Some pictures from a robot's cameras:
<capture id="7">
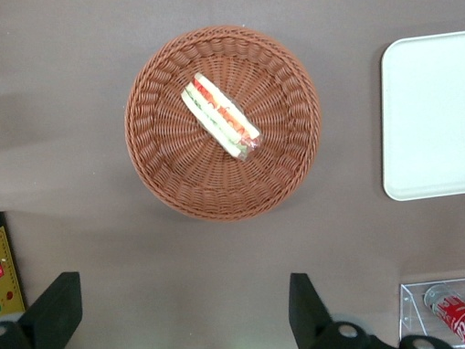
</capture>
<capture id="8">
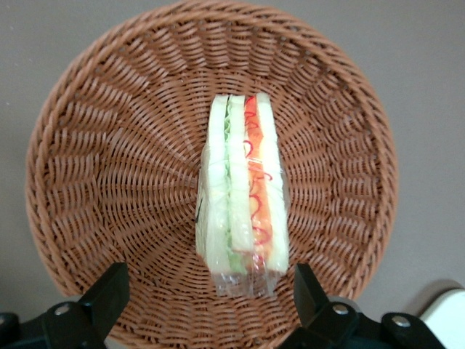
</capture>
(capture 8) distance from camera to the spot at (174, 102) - 9.9 inches.
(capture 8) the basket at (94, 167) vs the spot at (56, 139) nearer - The spot at (56, 139).
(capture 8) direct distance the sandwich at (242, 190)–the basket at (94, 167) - 6.0 inches.
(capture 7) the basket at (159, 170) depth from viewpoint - 22.4 inches.
